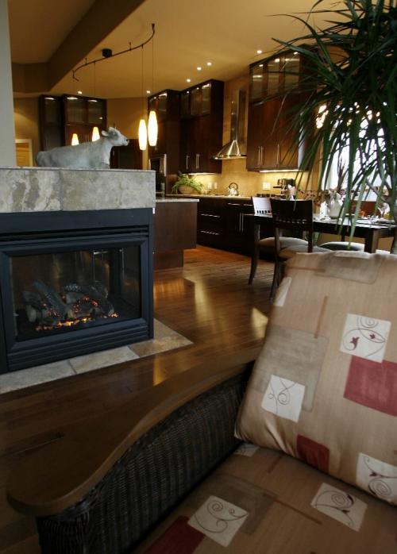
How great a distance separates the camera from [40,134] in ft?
30.7

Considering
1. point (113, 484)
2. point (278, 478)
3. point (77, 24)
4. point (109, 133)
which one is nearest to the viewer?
point (113, 484)

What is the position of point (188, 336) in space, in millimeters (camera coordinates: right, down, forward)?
(-74, 444, 2883)

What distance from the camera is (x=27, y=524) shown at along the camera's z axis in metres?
1.28

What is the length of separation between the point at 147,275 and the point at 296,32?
4.25m

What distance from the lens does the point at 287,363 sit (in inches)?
39.6

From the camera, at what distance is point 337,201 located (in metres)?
3.62

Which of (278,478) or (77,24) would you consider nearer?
(278,478)

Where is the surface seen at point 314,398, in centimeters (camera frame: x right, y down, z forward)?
(28, 29, 94)

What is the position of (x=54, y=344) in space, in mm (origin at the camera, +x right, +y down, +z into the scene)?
(-881, 410, 2379)

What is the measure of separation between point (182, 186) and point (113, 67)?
2.53 meters

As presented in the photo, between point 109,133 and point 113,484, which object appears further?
point 109,133

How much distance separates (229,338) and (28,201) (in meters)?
1.63

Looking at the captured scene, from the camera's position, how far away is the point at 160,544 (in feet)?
2.46

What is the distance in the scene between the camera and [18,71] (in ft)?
28.0

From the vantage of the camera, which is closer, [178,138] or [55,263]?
[55,263]

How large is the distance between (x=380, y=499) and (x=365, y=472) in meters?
0.07

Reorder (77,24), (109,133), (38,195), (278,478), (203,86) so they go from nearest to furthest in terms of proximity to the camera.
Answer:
(278,478) < (38,195) < (109,133) < (77,24) < (203,86)

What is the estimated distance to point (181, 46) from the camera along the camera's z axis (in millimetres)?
5688

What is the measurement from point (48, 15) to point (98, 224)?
5690mm

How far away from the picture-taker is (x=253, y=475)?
36.2 inches

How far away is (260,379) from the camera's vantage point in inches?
40.2

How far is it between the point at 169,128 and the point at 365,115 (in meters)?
7.90
